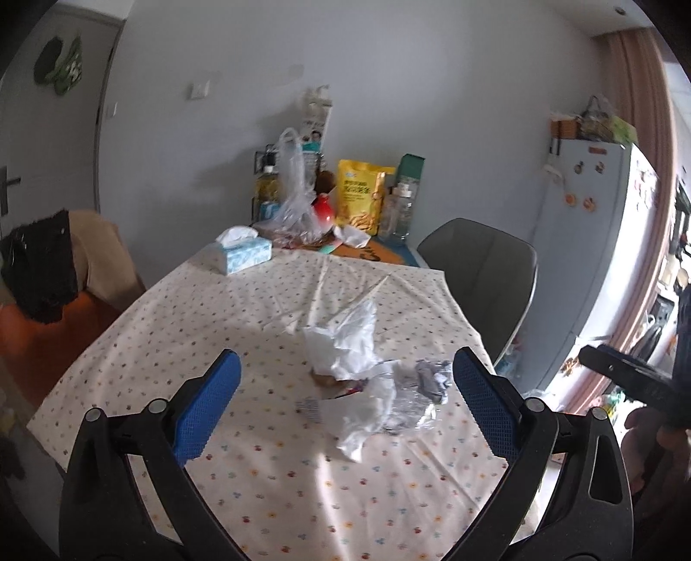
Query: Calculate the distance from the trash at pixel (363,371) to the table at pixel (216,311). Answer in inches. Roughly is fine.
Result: ~12 inches
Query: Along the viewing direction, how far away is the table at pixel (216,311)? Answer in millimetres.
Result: That's 445 millimetres.
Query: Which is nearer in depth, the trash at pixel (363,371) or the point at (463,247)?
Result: The trash at pixel (363,371) is closer to the camera.
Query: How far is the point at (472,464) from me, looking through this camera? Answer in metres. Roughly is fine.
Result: Estimated at 0.23 metres.
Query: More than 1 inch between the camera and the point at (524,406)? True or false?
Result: True
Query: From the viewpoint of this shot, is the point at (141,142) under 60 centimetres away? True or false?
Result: False
